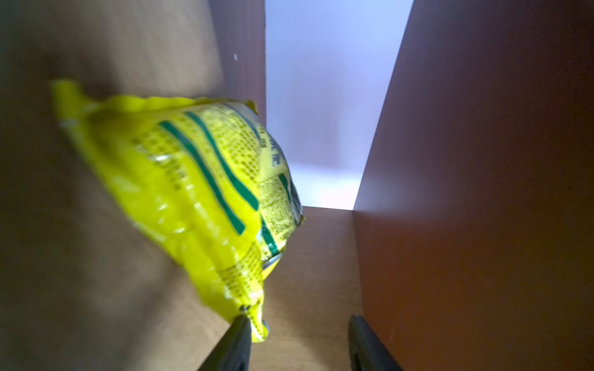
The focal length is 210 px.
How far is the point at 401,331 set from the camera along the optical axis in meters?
0.17

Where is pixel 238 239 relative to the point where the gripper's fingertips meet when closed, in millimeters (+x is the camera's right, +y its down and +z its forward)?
(-25, -33, -7)

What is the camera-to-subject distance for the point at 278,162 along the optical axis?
13.5 cm

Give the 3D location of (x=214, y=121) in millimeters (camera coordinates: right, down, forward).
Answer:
(-36, -30, 91)

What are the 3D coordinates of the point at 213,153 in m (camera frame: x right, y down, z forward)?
(-0.034, -0.016, 0.086)

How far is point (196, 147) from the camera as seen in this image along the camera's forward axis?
79 mm

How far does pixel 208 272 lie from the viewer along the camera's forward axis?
0.09 m

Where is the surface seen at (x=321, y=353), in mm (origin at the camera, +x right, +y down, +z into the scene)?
(29, 173, 243)

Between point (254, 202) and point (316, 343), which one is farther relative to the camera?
point (316, 343)

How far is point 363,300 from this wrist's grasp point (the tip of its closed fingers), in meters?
0.21

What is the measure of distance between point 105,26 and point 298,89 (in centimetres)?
31.8

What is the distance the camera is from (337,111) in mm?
365

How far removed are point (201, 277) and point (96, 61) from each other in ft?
0.24

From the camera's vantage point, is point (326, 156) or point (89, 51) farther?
point (326, 156)

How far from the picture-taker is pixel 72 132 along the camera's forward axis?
56mm

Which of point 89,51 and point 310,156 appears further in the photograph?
point 310,156

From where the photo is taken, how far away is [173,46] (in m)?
0.09

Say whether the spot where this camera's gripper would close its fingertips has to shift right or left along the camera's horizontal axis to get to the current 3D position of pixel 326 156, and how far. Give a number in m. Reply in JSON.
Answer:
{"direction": "right", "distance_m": 0.059}

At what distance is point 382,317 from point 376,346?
0.16 metres

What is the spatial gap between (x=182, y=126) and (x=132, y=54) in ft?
0.09

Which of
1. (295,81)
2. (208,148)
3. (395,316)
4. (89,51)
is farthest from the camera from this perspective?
(295,81)

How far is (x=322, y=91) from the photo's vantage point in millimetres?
350

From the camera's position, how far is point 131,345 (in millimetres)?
88

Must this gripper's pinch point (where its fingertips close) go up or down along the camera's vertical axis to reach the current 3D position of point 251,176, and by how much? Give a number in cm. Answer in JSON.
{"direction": "up", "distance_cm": 5.9}

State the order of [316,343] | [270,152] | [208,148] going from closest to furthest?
[208,148]
[270,152]
[316,343]

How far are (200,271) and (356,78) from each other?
356 mm

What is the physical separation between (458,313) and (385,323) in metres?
0.11
